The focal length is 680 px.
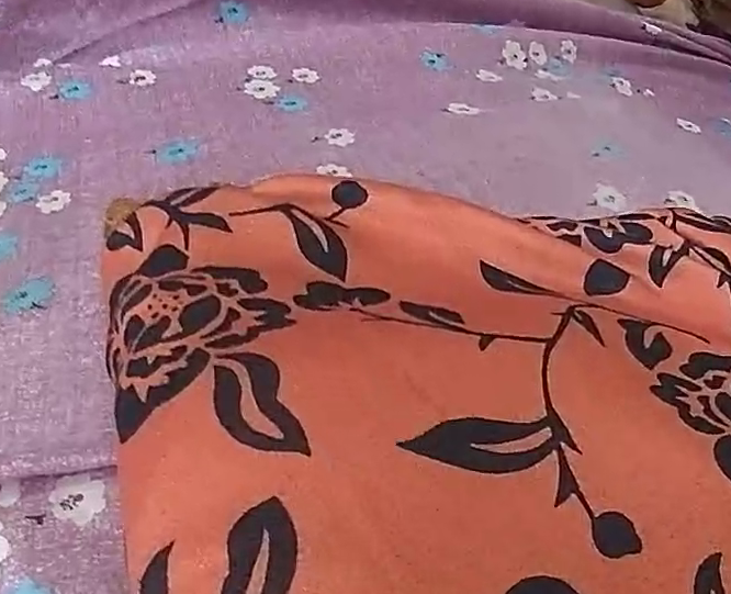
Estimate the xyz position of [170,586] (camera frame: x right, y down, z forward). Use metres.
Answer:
(-0.038, 0.052, 0.115)

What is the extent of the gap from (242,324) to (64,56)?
43.5 centimetres

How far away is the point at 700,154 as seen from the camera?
0.45m

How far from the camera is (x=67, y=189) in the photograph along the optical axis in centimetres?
32.6

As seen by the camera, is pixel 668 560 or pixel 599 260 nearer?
pixel 668 560

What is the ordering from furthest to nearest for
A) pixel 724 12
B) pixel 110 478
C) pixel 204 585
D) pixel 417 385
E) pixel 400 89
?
pixel 724 12 > pixel 400 89 > pixel 110 478 > pixel 417 385 > pixel 204 585

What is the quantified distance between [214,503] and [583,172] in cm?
33.4

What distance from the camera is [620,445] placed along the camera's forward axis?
0.464ft

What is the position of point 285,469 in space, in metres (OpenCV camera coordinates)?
(-0.015, 0.032, 0.124)

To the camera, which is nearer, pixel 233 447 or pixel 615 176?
pixel 233 447

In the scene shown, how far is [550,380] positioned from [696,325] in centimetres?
8.7

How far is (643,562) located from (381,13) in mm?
499

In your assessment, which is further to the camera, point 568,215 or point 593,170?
point 593,170

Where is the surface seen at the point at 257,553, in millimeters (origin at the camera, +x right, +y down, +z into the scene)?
(-20, 44, 111)

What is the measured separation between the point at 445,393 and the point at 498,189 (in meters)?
0.24

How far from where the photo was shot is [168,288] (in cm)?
18.6

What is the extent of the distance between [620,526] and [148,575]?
97 millimetres

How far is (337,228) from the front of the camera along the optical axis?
0.22 meters

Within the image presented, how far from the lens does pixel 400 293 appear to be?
0.651 ft

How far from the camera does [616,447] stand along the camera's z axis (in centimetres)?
14.1

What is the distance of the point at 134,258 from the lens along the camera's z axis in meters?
0.21

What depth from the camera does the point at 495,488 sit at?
0.412 ft

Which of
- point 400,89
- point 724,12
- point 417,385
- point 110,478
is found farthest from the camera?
point 724,12
